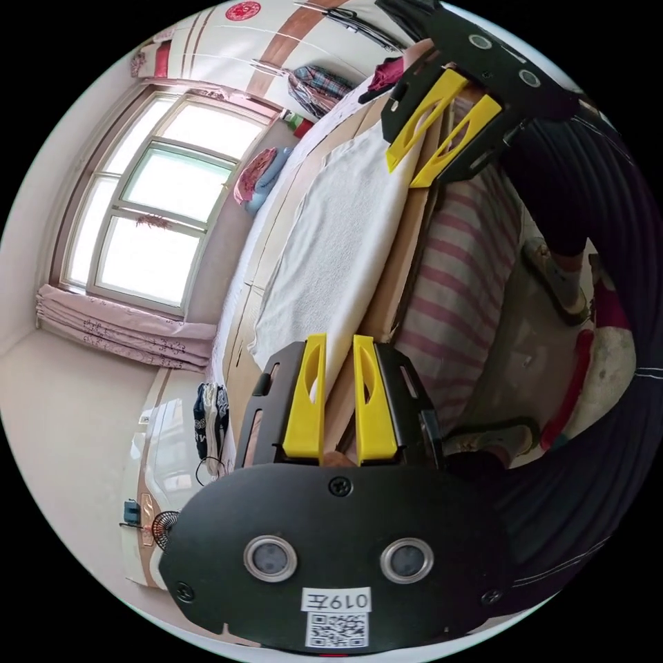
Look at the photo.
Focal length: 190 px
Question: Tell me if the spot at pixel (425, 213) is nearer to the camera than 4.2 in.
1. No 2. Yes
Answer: 1

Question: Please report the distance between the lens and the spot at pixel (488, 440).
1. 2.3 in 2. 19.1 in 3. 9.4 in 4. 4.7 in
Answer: 2

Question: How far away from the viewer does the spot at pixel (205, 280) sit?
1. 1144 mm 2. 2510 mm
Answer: 2

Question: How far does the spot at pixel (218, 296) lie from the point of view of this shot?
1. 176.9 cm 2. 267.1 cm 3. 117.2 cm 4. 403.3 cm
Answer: 2

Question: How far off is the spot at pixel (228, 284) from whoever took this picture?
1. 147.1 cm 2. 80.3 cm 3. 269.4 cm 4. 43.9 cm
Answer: 3

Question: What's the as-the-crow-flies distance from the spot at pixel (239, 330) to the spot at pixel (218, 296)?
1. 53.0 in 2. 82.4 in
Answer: 2

